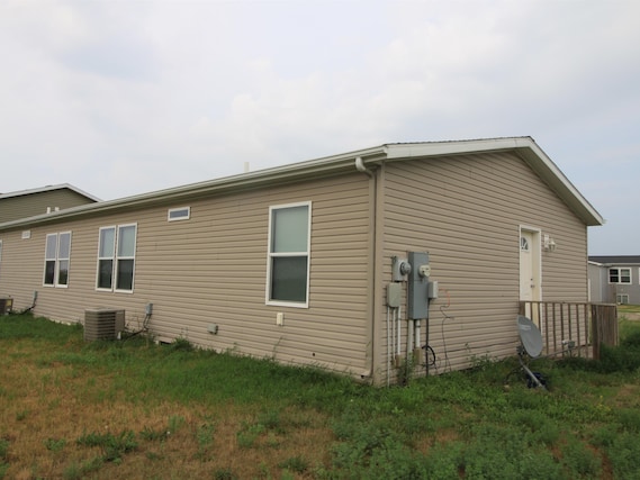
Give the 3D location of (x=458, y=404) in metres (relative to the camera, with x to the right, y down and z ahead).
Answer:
(1.50, 1.78, 4.77)

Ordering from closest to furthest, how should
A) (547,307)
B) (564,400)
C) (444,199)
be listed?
(564,400)
(444,199)
(547,307)

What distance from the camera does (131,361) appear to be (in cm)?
669

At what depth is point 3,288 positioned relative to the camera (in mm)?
14579

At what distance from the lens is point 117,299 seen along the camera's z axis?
9.63 metres

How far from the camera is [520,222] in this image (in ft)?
26.2

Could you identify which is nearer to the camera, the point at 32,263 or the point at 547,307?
the point at 547,307

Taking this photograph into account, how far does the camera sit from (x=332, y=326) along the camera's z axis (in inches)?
224

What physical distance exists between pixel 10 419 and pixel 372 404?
3.47 metres

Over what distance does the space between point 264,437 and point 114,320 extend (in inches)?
240

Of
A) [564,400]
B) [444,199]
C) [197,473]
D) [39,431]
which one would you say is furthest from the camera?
[444,199]

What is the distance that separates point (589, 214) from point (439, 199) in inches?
205

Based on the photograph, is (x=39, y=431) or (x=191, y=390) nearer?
(x=39, y=431)

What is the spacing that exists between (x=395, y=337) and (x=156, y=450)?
301cm

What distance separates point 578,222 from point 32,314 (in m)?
14.7

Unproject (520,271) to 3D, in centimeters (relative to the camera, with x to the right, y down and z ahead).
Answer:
(358, 56, 788)

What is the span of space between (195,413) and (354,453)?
6.12 feet

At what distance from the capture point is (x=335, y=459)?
126 inches

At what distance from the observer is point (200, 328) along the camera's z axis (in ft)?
25.1

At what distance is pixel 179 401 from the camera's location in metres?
4.67

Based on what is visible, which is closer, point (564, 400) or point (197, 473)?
point (197, 473)

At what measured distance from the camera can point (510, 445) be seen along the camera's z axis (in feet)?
11.1

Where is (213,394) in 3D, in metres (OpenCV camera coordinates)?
(-1.21, 1.74, 4.93)
